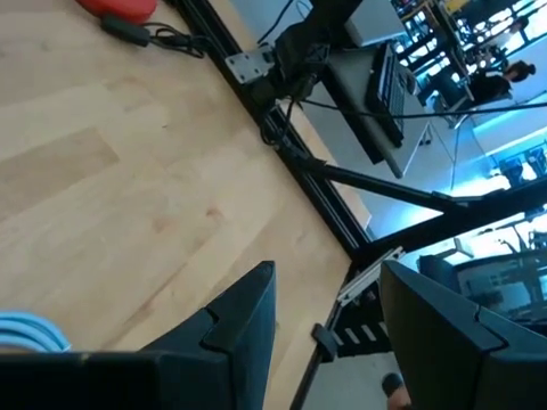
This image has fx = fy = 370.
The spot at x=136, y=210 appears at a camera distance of 43.0 centimeters.
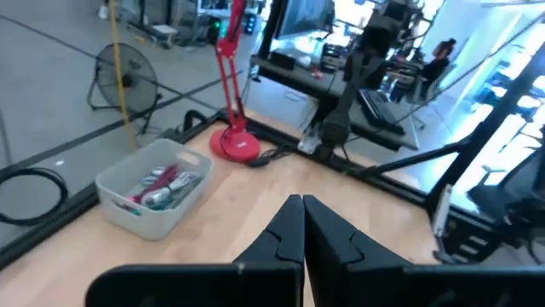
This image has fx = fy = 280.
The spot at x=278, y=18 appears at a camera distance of 109.5 centimeters.
